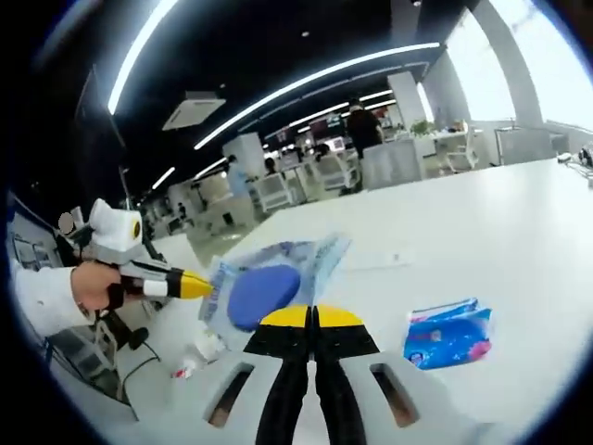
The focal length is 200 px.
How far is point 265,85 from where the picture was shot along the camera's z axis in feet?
10.49

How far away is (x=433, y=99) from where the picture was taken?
13.364ft

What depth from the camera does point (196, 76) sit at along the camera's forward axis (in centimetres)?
195.4

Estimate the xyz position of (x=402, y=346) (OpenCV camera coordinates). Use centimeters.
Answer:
(13.6, 18.6, 21.0)

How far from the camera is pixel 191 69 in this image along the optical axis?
5.685 feet

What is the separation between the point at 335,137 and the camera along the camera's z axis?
3.19m

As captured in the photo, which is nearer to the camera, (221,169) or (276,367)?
(276,367)

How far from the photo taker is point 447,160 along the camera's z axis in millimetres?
1935

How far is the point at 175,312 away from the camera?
1.506 feet

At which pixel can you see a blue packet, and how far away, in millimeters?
[447,334], 179 millimeters

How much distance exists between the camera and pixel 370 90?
4.58 meters

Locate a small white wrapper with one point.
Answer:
[199,351]

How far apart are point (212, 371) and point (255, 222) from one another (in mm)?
3821

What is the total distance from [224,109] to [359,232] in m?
4.19

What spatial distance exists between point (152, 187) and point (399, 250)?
568.5 centimetres

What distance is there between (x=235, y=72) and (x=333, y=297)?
337.9cm

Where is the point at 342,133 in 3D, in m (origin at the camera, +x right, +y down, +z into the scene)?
(0.606, -1.413, 3.148)

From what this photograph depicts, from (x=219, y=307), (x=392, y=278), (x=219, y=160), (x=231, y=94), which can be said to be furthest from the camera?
(x=219, y=160)

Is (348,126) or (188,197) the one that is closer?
(348,126)
